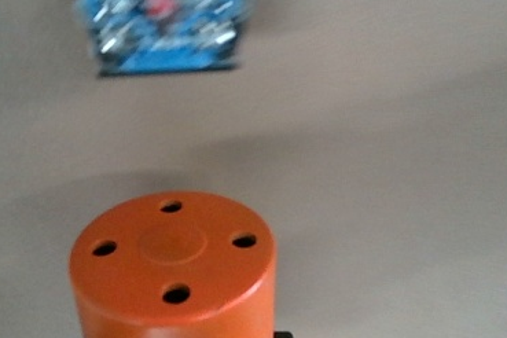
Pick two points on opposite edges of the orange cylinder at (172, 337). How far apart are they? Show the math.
Physical size ≈ 4.3 cm
Edges: (84, 337), (272, 337)
Apparent size = 272 − 84 = 188 px
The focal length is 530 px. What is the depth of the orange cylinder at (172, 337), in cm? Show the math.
Depth = focal length × physical size / apparent size = 530 × 4.3 / 188 = 12.1 cm
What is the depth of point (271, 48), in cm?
14.7
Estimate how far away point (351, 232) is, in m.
0.178
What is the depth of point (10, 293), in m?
0.180
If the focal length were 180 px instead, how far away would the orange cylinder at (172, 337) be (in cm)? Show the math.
Depth = focal length × physical size / apparent size = 180 × 4.3 / 188 = 4.1 cm
